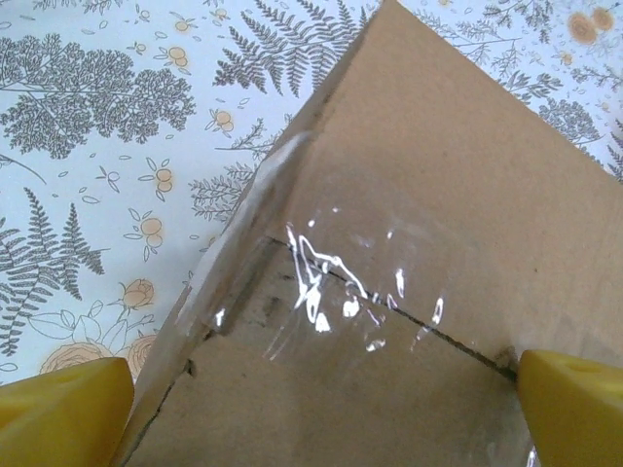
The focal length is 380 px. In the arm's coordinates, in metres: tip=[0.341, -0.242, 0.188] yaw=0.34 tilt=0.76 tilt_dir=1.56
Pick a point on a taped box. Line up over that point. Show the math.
Taped box: at (421, 235)
Spot straight below the gripper: (322, 372)
Error right in the image: about 0.025 m
Error up in the image: about 0.035 m
Image right, in the arm's axes = (cos(yaw), sin(yaw)) = (cos(0.34), sin(0.34)) = (0.943, 0.333)
Image up, in the arm's axes = (-sin(yaw), cos(yaw)) = (-0.333, 0.943)
Move = error right * image right + error up * image up = 0.025 * (0.943, 0.333) + 0.035 * (-0.333, 0.943) = (0.012, 0.041) m
New position = tip + move = (0.341, -0.242) + (0.012, 0.041) = (0.353, -0.201) m
Length of the move = sqrt(0.012^2 + 0.041^2) = 0.043 m
Lined up before the move (within 0.02 m)? 0.043 >= 0.02, so no
